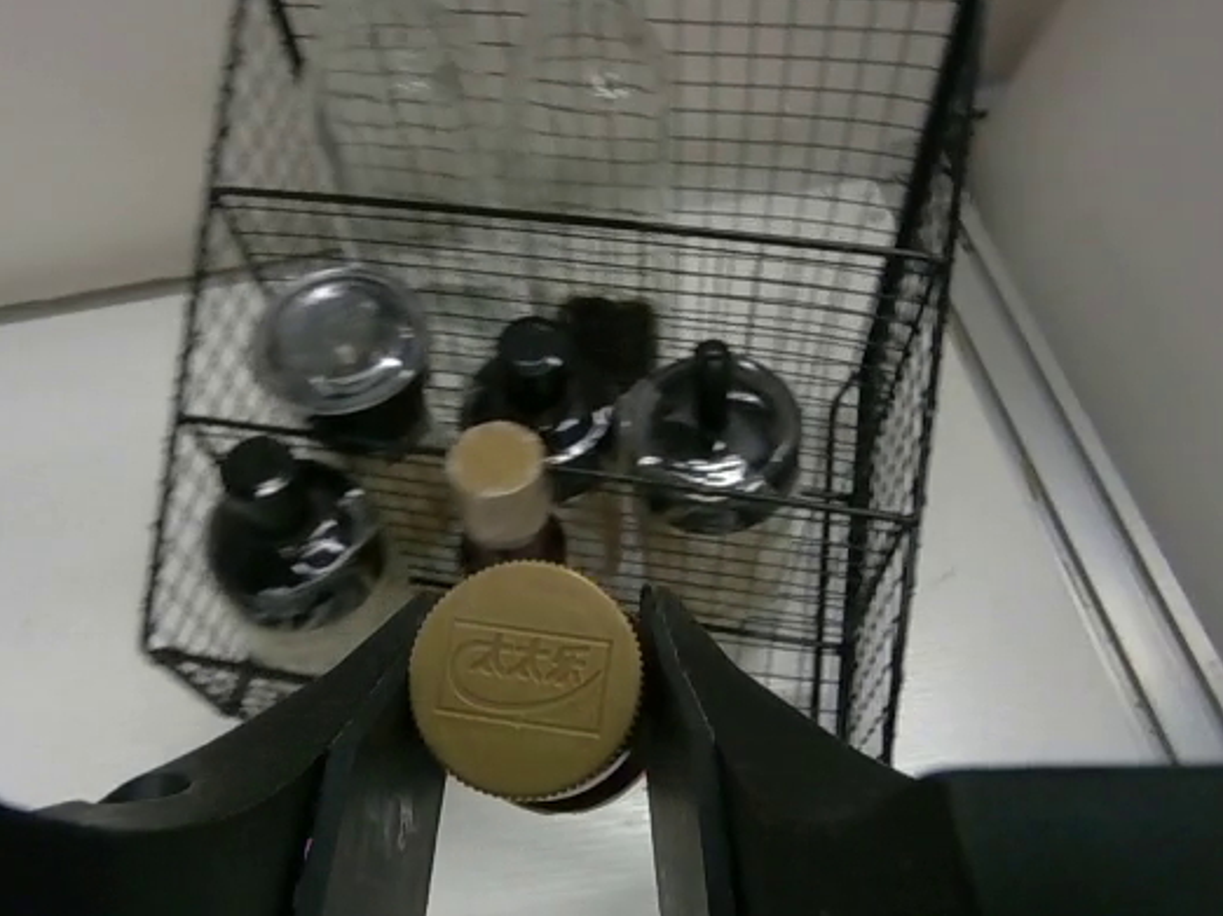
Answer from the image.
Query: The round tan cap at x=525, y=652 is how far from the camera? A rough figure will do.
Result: 11 centimetres from the camera.
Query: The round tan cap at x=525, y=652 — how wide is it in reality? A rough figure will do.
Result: Close to 3 centimetres.
